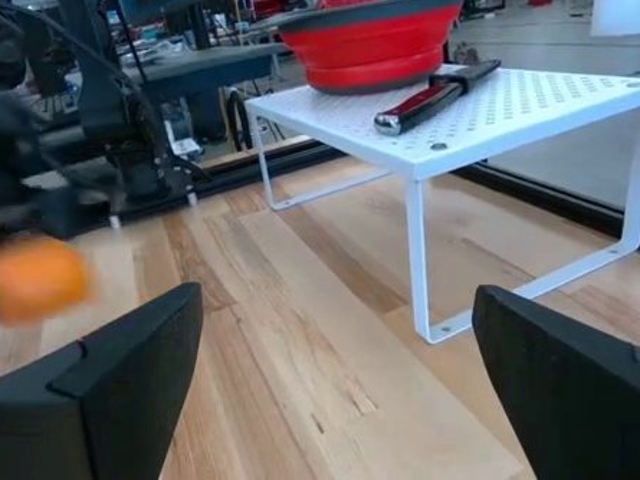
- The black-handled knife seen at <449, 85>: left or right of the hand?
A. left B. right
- B
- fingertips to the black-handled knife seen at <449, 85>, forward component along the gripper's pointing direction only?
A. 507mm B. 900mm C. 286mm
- C
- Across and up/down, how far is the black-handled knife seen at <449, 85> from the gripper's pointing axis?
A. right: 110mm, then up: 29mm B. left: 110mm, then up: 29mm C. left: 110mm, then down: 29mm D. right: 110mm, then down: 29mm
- A
